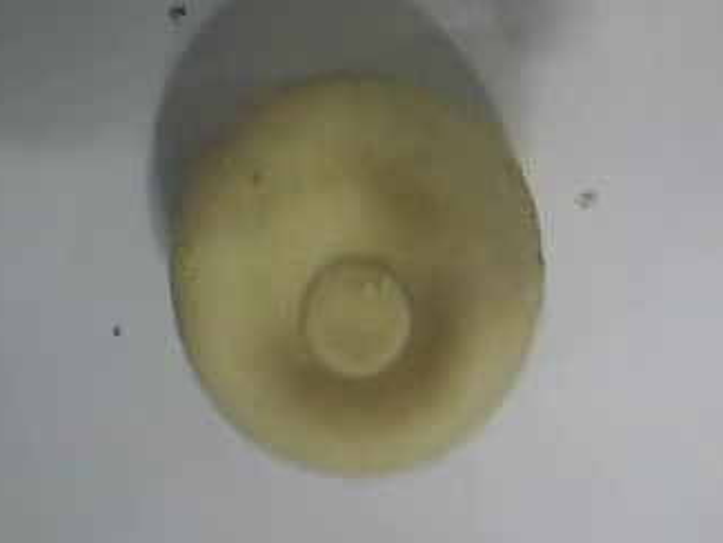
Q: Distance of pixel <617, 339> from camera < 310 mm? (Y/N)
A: Y.
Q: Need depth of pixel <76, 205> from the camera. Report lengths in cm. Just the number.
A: 19.7
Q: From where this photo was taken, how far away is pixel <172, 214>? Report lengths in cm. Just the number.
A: 19.7
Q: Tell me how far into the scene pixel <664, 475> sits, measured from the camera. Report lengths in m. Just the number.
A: 0.209
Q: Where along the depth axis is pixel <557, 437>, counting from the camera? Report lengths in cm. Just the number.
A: 20.7
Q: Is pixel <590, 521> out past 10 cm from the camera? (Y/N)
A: Y.
